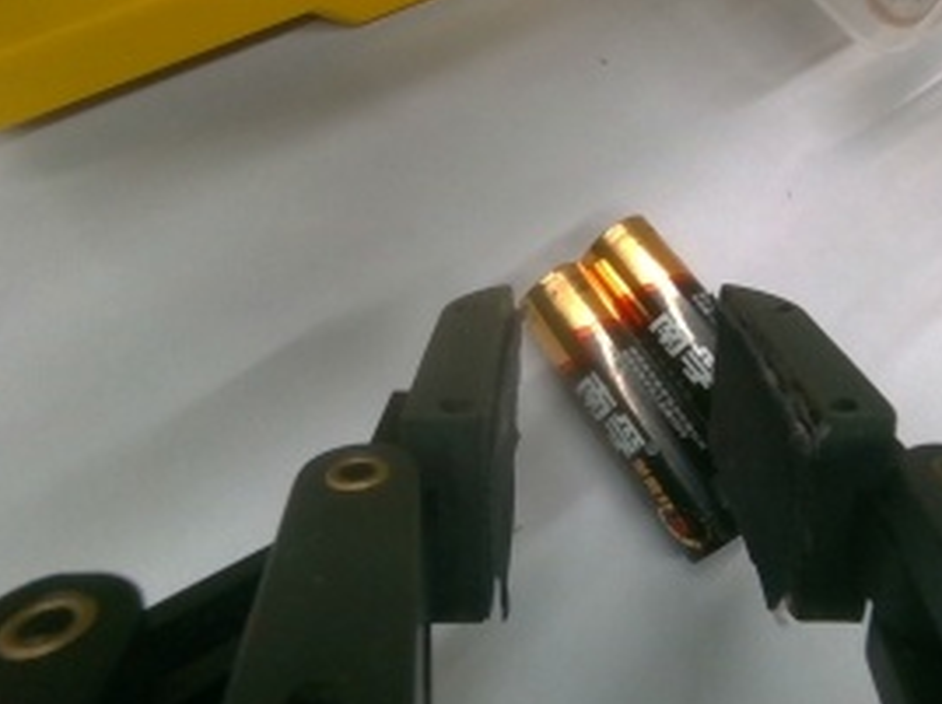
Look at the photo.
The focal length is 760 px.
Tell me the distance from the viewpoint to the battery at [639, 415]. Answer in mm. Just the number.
116
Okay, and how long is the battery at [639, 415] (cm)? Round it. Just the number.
5
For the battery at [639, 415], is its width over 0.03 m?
no
